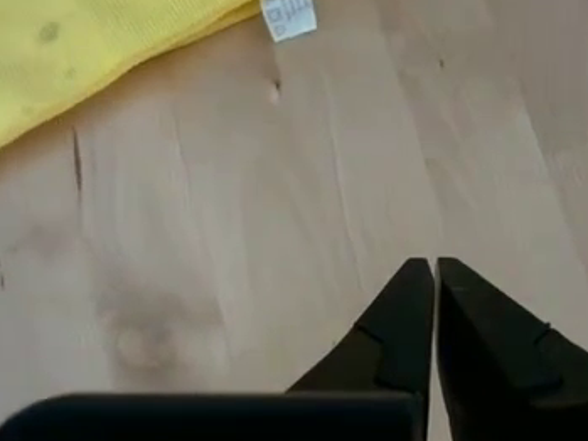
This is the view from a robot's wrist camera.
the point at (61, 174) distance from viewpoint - 239 mm.
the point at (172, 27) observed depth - 231 mm.
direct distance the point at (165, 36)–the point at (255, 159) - 63 mm.
